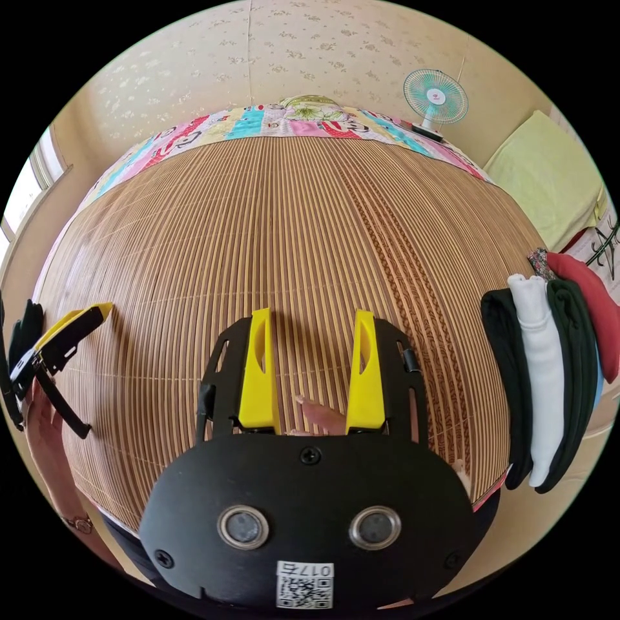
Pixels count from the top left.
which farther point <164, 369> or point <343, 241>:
point <343, 241>
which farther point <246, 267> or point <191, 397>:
point <246, 267>
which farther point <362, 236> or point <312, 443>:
point <362, 236>
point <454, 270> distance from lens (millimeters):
188
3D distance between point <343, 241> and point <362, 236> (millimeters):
26
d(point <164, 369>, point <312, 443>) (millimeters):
159
